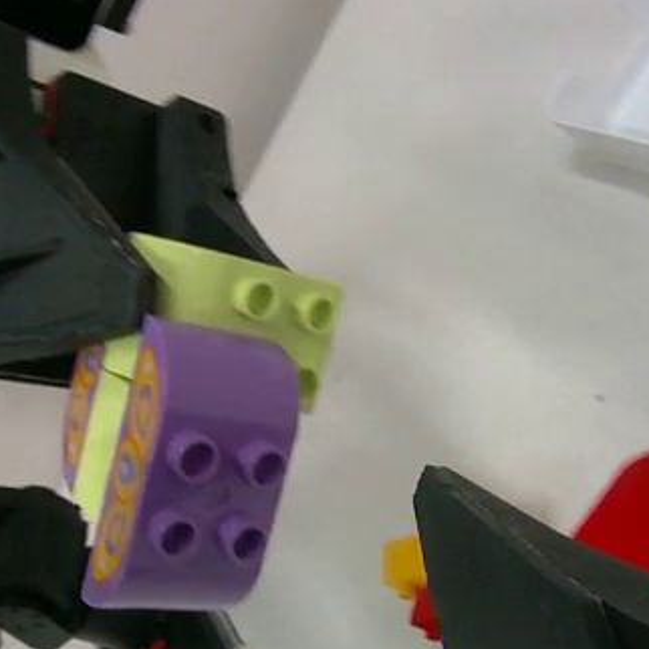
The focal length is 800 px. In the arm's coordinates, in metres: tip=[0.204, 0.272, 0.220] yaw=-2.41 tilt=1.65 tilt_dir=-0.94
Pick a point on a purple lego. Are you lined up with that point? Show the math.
Purple lego: pixel (210, 418)
Going straight down, the gripper lands at: (193, 487)
Gap right in the picture: about 0.006 m
Gap up in the picture: about 0.014 m
Picture right, in the arm's axes = (cos(yaw), sin(yaw)) = (cos(-2.41), sin(-2.41)) = (-0.744, -0.668)
Picture up, in the arm's axes = (-sin(yaw), cos(yaw)) = (0.668, -0.744)
Move = gap right * picture right + gap up * picture up = 0.006 * (-0.744, -0.668) + 0.014 * (0.668, -0.744) = (0.005, -0.014) m
New position = tip + move = (0.204, 0.272) + (0.005, -0.014) = (0.209, 0.258) m
Length of the move = sqrt(0.005^2 + (-0.014)^2) = 0.015 m
Lined up (within 0.02 m)? 0.015 < 0.02, so yes
